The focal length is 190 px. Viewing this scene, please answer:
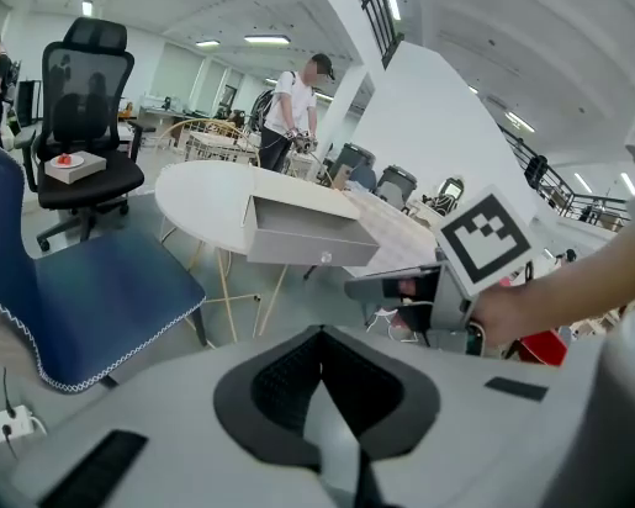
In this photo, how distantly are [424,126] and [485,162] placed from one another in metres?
1.343

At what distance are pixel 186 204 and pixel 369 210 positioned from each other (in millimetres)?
817

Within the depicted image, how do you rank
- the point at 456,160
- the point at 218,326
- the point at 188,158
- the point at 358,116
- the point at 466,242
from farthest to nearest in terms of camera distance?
the point at 358,116 > the point at 456,160 > the point at 188,158 > the point at 218,326 > the point at 466,242

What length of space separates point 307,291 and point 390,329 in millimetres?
649

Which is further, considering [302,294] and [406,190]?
[406,190]

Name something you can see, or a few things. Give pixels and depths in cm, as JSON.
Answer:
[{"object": "drawer", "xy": [311, 245], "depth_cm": 27.9}]

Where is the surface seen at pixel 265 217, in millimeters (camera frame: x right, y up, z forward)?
(-100, 69, 346)

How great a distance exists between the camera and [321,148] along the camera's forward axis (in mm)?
2887

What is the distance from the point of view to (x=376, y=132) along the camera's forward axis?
310.6 centimetres

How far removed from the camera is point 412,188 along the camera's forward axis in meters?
2.695

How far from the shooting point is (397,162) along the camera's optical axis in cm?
314.5

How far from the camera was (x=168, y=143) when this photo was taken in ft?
8.882

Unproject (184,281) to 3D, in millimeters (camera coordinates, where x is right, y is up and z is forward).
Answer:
(-346, -78, 428)

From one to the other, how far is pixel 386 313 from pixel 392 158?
3233 millimetres

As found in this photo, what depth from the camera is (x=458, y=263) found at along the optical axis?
0.394ft

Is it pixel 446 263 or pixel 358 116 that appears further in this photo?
pixel 358 116

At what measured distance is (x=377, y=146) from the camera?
3.183 meters

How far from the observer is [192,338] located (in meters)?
0.669
